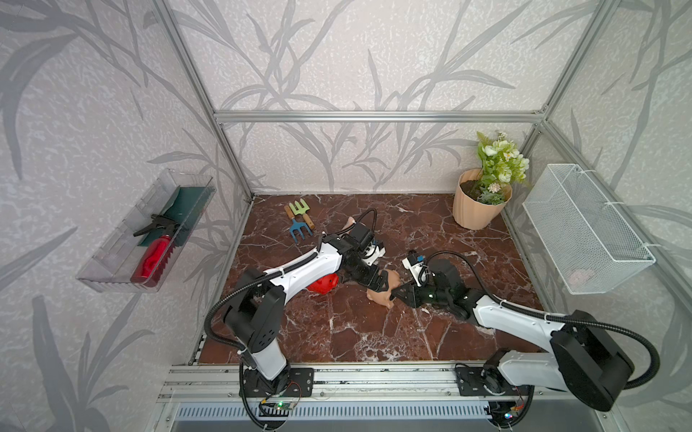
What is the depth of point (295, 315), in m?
0.877
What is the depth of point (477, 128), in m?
1.029
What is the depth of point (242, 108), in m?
0.949
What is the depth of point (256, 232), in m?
1.091
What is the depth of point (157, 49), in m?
0.730
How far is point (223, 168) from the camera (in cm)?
106.9
